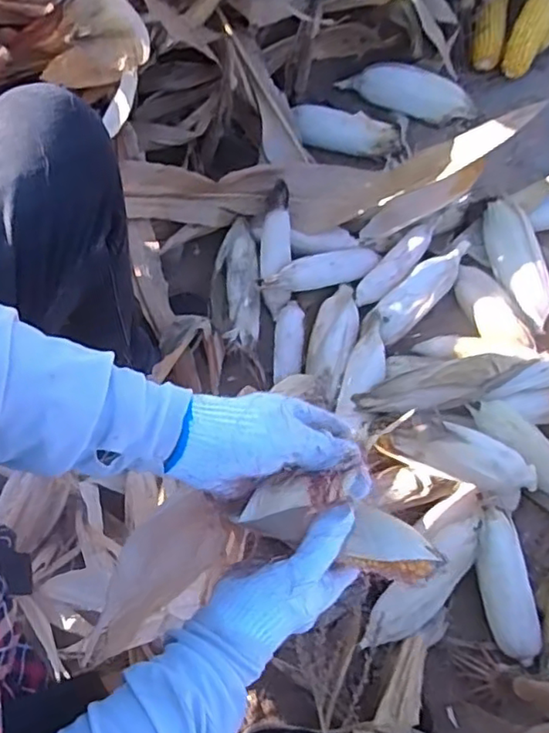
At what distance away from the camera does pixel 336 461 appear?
43.5 centimetres

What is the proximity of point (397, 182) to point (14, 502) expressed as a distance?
2.307 feet

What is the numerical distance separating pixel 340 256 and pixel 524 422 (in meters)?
0.36

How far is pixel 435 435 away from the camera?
0.85 metres

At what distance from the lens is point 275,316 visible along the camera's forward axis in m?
0.99

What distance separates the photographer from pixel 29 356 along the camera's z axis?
0.36m

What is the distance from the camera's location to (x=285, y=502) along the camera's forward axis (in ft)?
1.47

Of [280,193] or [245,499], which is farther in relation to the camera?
[280,193]

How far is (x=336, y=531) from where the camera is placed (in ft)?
1.48

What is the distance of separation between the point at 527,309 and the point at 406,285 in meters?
0.19

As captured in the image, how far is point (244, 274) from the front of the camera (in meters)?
0.99

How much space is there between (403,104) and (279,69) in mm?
247

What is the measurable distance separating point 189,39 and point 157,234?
0.865 ft

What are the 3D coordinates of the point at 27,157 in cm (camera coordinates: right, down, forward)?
(-19.8, -16.3, 47.8)

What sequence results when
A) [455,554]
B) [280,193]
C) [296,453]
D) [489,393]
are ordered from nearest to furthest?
[296,453] → [455,554] → [489,393] → [280,193]

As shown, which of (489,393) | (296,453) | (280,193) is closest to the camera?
(296,453)

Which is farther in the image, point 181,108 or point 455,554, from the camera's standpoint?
point 181,108

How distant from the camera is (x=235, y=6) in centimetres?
95.5

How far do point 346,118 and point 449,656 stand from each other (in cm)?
85.5

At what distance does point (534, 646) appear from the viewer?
0.82 m

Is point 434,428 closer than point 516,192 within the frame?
Yes

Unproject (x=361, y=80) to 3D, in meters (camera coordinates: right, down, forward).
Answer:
(0.138, -0.487, 1.165)

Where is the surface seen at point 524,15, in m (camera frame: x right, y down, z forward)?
(0.405, -0.579, 1.188)
